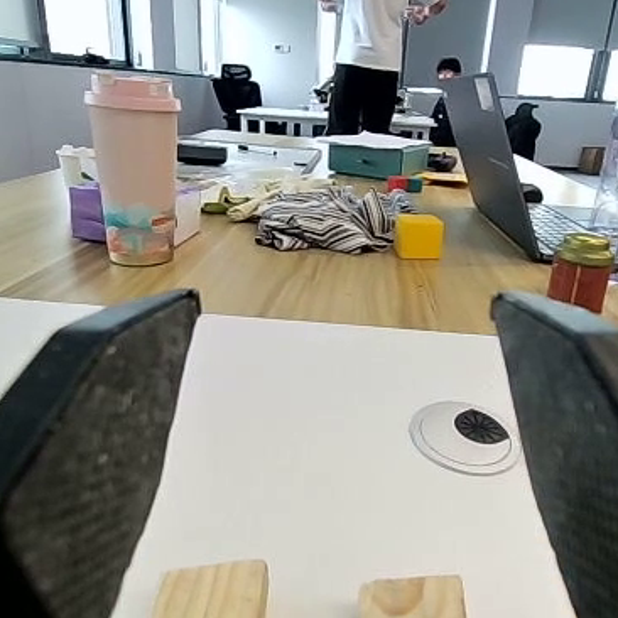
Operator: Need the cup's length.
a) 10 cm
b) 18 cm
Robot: b) 18 cm
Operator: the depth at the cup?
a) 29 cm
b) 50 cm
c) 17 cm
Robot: b) 50 cm
